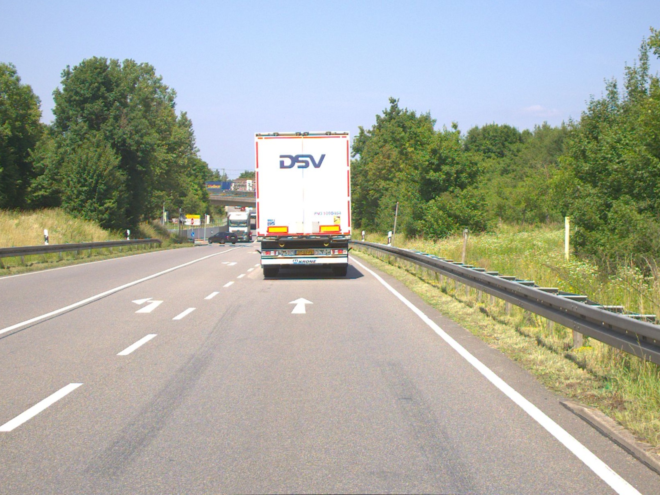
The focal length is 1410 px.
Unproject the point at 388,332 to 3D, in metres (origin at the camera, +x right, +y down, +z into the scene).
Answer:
(0.81, 1.17, 19.53)

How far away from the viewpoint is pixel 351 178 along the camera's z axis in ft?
122

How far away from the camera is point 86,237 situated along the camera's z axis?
222 ft

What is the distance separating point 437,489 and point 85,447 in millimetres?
2713

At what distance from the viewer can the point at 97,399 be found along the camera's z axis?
12087 millimetres

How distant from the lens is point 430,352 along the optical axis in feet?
54.8

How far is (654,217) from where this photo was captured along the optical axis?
86.7 feet

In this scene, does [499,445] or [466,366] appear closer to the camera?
[499,445]

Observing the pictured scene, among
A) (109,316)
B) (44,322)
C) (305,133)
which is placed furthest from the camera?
(305,133)

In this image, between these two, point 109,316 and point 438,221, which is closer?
point 109,316

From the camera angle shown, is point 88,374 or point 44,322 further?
point 44,322

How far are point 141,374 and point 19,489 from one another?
19.9ft

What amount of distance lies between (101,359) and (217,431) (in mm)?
5365

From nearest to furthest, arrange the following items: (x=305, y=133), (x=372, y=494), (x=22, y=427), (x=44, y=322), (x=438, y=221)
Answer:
(x=372, y=494)
(x=22, y=427)
(x=44, y=322)
(x=305, y=133)
(x=438, y=221)

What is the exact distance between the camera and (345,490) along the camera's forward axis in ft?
26.4

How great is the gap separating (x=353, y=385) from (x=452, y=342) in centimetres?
505

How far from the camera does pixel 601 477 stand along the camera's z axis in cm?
846

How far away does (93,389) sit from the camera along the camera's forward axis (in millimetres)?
12791

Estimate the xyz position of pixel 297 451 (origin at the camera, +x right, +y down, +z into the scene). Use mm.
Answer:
(-216, 1343, 9388)

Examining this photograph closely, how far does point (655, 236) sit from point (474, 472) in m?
18.3

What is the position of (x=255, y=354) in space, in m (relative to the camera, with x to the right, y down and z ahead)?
(-0.86, 1.23, 16.33)

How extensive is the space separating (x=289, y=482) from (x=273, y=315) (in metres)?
14.7

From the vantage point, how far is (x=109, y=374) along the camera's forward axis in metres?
14.0
